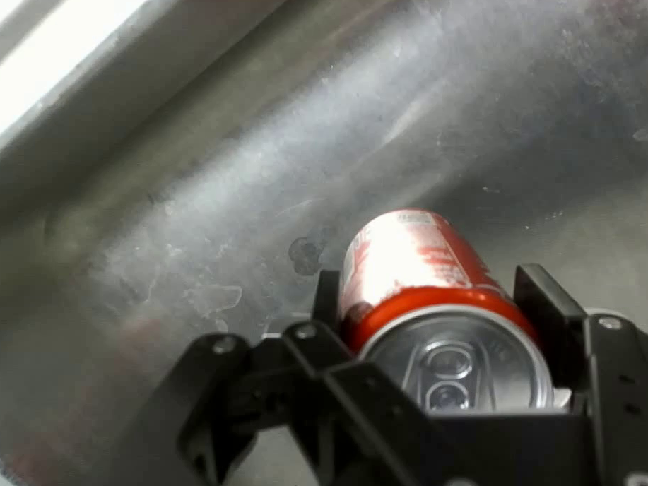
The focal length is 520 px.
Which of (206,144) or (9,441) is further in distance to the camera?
(206,144)

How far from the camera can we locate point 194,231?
11.75 inches

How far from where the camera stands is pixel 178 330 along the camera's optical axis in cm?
31.7

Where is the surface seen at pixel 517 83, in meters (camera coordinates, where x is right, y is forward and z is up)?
(0.097, 0.258, 0.080)

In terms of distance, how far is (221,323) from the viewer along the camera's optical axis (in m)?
0.32

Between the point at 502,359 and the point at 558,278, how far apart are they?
0.573ft

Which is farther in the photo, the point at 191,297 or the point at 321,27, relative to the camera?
the point at 191,297

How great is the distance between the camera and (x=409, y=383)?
5.55 inches

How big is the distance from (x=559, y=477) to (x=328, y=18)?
0.758 feet

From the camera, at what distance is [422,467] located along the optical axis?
7.4cm

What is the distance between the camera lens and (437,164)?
27.5cm

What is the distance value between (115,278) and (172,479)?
242 mm

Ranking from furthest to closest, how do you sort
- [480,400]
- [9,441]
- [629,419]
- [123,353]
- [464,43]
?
[123,353], [464,43], [9,441], [480,400], [629,419]

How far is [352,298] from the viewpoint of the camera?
0.17 metres

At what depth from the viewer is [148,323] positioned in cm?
31.3

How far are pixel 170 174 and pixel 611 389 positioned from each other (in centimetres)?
24.6

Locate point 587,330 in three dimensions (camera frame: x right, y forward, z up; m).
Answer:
(0.063, 0.124, -0.021)

